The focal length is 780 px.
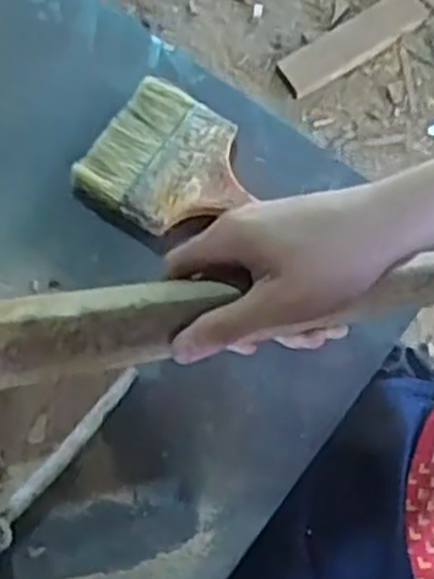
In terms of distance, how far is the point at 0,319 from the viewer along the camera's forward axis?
40.8cm

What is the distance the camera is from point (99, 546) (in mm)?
436

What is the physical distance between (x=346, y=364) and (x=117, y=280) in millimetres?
154

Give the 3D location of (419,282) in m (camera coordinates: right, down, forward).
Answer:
(0.113, -0.002, 0.446)

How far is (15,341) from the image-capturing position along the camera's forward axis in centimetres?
40.7

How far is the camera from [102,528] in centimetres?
44.0

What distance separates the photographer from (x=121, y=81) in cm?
54.5

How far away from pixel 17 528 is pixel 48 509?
0.066ft

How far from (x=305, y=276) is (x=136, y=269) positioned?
0.137 metres

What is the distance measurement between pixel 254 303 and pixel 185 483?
123mm

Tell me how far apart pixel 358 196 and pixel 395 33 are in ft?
4.000

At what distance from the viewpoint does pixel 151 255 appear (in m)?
0.504

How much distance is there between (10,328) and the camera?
40.5 cm

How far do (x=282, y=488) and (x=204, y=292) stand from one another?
129 millimetres

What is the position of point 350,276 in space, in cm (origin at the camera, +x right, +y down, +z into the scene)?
(6.7, -0.5, 40.4)

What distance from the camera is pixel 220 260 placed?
0.430m

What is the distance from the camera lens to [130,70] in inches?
21.55

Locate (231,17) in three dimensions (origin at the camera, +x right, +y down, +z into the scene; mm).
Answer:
(24, -495, 1519)
